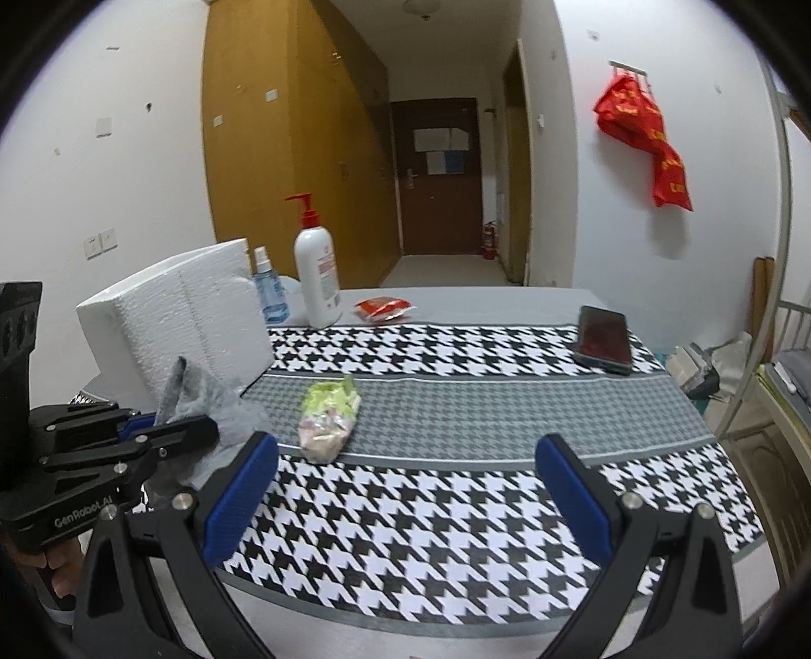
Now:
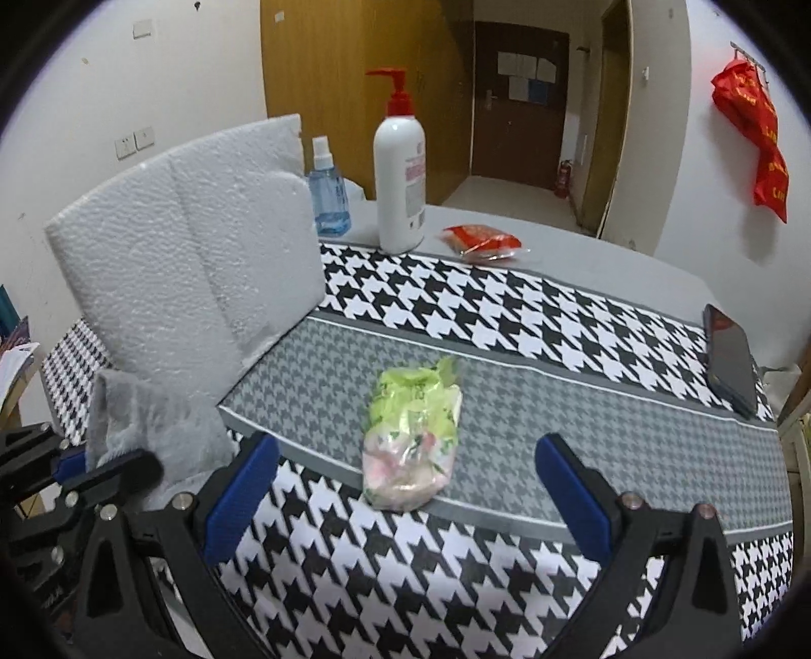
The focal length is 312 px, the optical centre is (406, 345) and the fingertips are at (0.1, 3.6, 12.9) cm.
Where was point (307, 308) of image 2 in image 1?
[263, 369]
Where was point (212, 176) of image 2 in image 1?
[201, 281]
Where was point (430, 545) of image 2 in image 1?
[345, 479]
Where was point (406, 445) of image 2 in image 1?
[320, 416]
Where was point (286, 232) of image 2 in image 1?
[244, 316]
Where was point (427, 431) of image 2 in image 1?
[331, 407]
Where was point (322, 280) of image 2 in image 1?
[271, 351]
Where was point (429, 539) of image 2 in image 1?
[344, 476]
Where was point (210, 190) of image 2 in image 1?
[200, 289]
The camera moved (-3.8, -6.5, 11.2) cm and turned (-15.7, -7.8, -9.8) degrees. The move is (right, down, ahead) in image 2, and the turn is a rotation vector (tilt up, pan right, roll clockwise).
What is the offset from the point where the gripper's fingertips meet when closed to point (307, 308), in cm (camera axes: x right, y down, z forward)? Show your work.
Same point in image 1: (263, 369)
Lens distortion: small
With the camera's turn undone = (263, 369) rotated by (15.7, 7.8, 9.8) degrees = (314, 263)
Parallax in y = 263 - 308 = -45 px
Pixels from centre = 263 - 345 = -82 px
Depth = (focal length · move down - pixels from centre · move ahead) / parallax = (312 · (-6.5) - (-82) · 11.2) / (-45) = (-2028 - (-918.4)) / (-45) = -1109.6 / (-45) = 24.7 cm
Right of the camera ≈ -8.1 cm
Down from the camera ≈ -3.0 cm
Offset = (right, down, depth) - fingertips = (-8.1, -3.0, 24.7) - (0.1, 3.6, 12.9) = (-8.2, -6.6, 11.8) cm
Is that point where the fingertips would close? no
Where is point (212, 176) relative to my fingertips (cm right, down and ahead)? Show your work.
Same point in image 1: (201, 281)
Lens distortion: too large to triangulate
Depth ≈ 12.8 cm
Right of the camera ≈ -10.7 cm
Down from the camera ≈ -9.3 cm
Offset = (right, down, depth) - fingertips = (-10.7, -9.3, 12.8) - (0.1, 3.6, 12.9) = (-10.8, -12.9, -0.1) cm
Is that point where the fingertips would close? no
